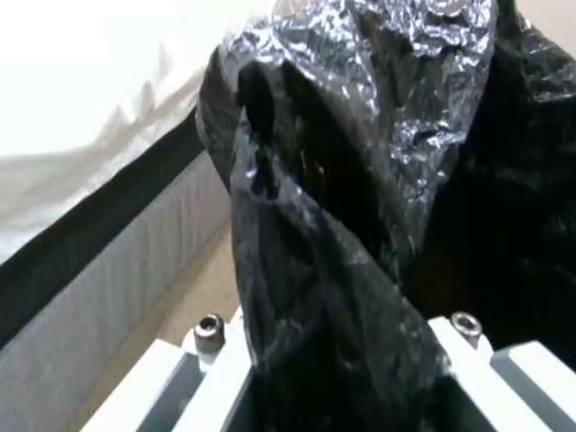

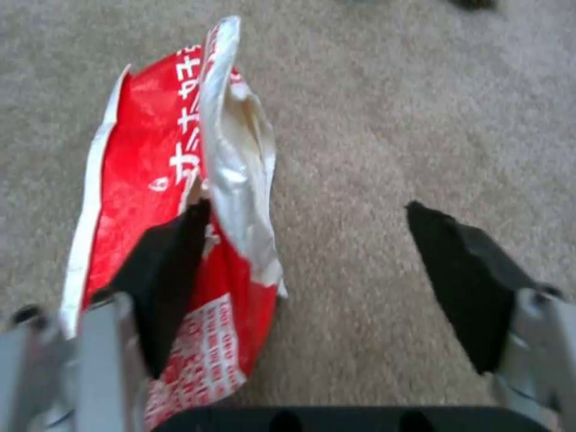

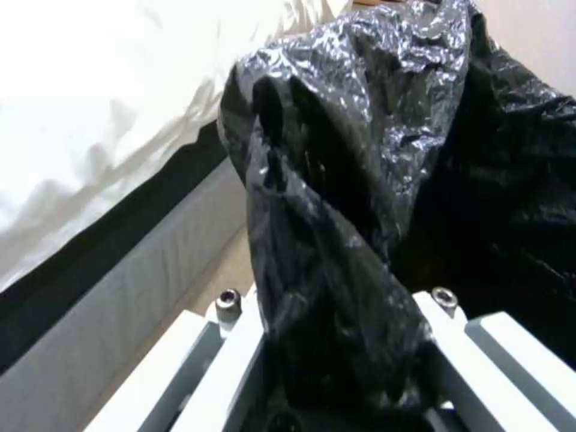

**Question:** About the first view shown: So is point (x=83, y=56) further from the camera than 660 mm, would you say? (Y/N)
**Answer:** N.

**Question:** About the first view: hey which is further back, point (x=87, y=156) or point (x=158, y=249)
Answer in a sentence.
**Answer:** For point (x=87, y=156) versus point (x=158, y=249), the deeper object is point (x=158, y=249).

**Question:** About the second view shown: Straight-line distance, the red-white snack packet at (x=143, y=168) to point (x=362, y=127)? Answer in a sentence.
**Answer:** Between the red-white snack packet at (x=143, y=168) and point (x=362, y=127), the distance is 140 mm.

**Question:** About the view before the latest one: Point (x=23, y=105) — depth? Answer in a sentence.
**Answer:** Point (x=23, y=105) lies at roughly 164 mm from the camera.

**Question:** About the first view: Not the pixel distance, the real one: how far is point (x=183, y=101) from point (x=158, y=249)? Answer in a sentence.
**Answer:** Between point (x=183, y=101) and point (x=158, y=249), the distance is 201 mm.

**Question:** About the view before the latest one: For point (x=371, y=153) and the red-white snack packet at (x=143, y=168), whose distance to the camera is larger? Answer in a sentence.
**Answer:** Comparing the red-white snack packet at (x=143, y=168) and point (x=371, y=153), the more distant object is point (x=371, y=153).

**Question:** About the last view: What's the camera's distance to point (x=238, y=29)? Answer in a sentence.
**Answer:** The depth of point (x=238, y=29) is 563 mm.

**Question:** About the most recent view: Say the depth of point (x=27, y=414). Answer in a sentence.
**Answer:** Along the camera's viewing axis, point (x=27, y=414) is 358 mm out.

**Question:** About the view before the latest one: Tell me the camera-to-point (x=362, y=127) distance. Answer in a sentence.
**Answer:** Relative to the camera, point (x=362, y=127) sits at a depth of 204 mm.

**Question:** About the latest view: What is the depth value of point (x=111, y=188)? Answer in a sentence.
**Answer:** Measured from the camera, point (x=111, y=188) is 387 mm away.

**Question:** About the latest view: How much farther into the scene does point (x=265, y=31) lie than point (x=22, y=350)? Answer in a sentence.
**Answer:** Compared with point (x=22, y=350), point (x=265, y=31) is farther from the lens by 321 mm.

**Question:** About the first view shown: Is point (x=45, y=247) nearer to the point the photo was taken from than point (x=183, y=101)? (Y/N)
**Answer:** Y.

